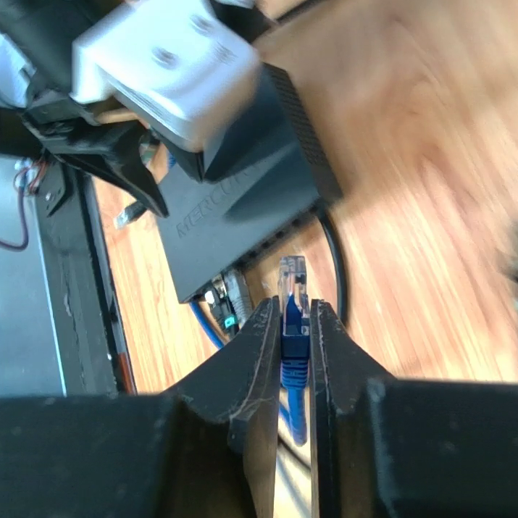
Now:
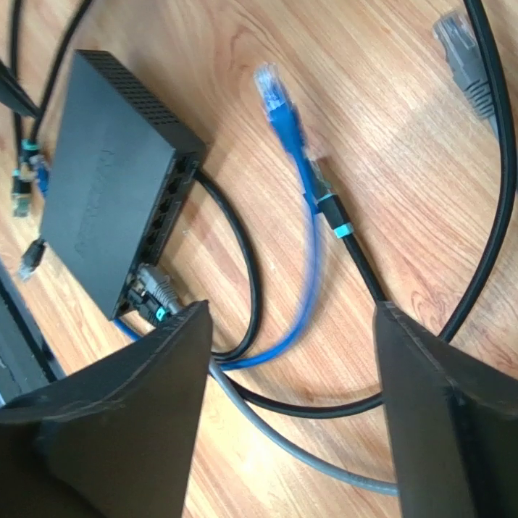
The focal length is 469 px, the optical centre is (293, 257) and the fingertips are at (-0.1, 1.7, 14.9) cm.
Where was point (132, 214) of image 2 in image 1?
[247, 228]
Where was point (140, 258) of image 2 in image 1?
[235, 265]
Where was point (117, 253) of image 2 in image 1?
[216, 253]
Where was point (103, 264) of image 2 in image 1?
[197, 254]
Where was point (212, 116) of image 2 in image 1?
[359, 158]
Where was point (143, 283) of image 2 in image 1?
[227, 287]
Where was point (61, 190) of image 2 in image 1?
[186, 173]
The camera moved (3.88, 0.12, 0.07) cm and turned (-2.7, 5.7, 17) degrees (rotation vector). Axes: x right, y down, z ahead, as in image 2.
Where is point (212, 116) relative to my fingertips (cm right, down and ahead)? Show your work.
Match in image 1: (359, 158)
Lens distortion: small
Without the rotation = (359, 158) rotated by (2.7, -5.7, -17) degrees = (278, 127)
Disparity in x = 278 - 212 = 66 px
Pixels from centre = 278 - 293 = -15 px
Depth = (focal length * move right - pixels from centre * move ahead) / disparity = (469 * 3.88 - (-15) * 0.07) / 66 = (1819.72 - (-1.05)) / 66 = 1820.77 / 66 = 27.6 cm
Right of the camera = (x - centre x) * depth / focal length = (212 - 293) * 27.6 / 469 = -4.8 cm
Down from the camera = (y - centre y) * depth / focal length = (116 - 257) * 27.6 / 469 = -8.3 cm
Offset = (right, down, depth) - fingertips = (-4.8, -8.3, 27.6) - (-0.1, 1.7, 14.9) = (-4.7, -10.0, 12.7) cm
Between the fingers? no
